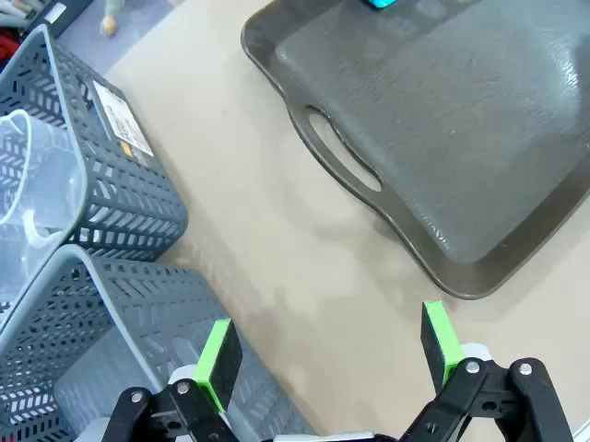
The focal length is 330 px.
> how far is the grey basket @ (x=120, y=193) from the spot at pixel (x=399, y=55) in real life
about 23.6 centimetres
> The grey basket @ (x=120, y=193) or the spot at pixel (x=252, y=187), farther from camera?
the spot at pixel (x=252, y=187)
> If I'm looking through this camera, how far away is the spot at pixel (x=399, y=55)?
about 24.3 centimetres
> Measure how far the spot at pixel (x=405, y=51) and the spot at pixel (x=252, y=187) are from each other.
about 17.2 centimetres
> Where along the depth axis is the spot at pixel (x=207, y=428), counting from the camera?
about 8.1 centimetres
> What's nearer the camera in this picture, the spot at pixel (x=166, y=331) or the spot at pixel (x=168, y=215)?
the spot at pixel (x=166, y=331)
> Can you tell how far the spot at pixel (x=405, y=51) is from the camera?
about 24.2 centimetres
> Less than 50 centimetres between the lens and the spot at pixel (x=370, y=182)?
yes
